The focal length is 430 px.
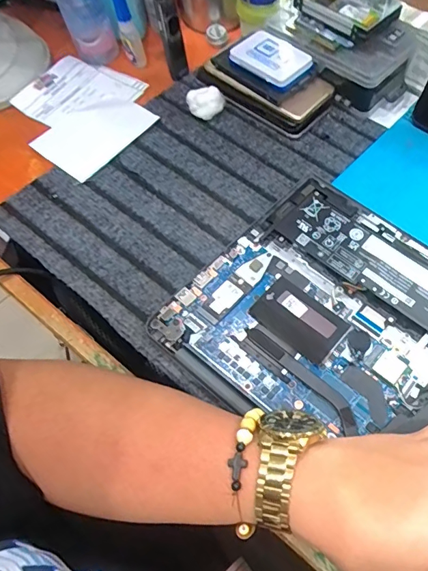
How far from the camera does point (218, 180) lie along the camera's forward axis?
47.0 cm

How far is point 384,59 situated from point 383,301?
0.282 meters

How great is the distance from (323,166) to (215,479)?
351mm

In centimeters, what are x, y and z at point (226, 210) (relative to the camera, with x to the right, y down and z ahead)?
(1.7, -7.4, 45.1)

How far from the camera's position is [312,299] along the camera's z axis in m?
0.367

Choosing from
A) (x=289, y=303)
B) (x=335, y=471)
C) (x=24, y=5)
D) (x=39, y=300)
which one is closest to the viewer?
(x=335, y=471)

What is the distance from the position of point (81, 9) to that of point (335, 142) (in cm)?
31.4

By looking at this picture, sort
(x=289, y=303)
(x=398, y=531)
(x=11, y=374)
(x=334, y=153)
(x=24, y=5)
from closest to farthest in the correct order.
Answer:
(x=398, y=531) → (x=11, y=374) → (x=289, y=303) → (x=334, y=153) → (x=24, y=5)

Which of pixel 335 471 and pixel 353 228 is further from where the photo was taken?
pixel 353 228

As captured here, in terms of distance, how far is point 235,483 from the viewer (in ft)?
0.811

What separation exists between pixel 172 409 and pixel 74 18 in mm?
471

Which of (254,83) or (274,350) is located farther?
(254,83)

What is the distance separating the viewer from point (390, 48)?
46.0 centimetres

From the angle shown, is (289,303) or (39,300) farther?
(39,300)

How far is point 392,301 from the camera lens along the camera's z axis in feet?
1.169

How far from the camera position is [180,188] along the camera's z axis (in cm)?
47.3

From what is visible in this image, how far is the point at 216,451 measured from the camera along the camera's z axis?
259 millimetres

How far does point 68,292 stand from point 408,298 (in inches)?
12.33

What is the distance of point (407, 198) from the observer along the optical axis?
0.427m

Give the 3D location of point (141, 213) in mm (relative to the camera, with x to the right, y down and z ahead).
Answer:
(-66, -69, 459)

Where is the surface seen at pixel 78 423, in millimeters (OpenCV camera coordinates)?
(-84, 92, 297)

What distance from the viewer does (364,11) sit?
46.5cm

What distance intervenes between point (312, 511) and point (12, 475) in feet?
0.676
